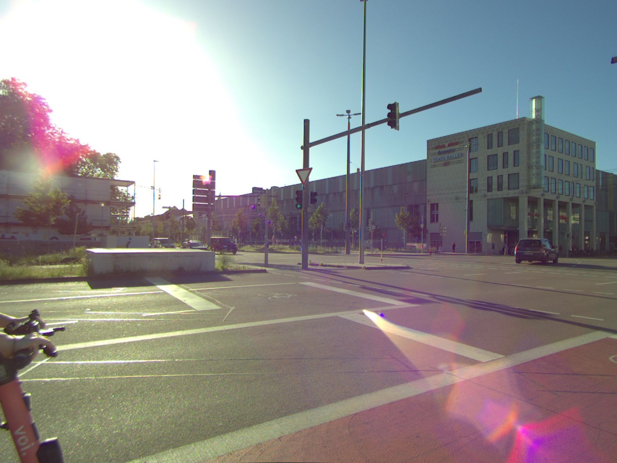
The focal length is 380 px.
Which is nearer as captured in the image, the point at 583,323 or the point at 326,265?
the point at 583,323

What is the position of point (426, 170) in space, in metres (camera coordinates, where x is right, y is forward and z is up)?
(22.87, 75.35, 11.36)

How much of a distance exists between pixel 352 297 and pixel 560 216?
275 feet

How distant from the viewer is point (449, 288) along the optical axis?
10885 millimetres

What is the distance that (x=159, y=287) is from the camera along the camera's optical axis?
30.5ft

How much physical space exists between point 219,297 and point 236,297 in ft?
1.43

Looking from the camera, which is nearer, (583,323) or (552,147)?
(583,323)

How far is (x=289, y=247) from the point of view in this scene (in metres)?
45.5

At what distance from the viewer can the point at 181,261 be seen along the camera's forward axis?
1284 cm

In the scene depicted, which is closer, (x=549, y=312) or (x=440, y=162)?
(x=549, y=312)

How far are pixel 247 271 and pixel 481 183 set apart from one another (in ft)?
208

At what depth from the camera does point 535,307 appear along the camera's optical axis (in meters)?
8.41

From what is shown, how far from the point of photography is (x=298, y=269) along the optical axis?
14.1 meters

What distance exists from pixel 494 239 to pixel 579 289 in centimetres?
6254

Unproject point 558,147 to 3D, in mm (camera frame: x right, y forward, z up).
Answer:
(43973, 69751, 14283)

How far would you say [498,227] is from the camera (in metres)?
69.5

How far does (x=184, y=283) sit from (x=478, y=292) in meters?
7.71

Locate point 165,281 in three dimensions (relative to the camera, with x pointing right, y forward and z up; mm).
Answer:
(-4039, 10504, -1344)

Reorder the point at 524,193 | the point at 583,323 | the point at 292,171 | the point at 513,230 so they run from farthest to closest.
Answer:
the point at 513,230 > the point at 524,193 > the point at 292,171 > the point at 583,323

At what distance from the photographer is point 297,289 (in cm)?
965

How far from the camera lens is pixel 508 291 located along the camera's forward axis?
34.4 ft

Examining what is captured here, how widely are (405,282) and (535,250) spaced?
1673cm

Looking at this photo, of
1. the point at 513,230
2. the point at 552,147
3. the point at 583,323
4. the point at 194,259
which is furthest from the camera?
the point at 513,230
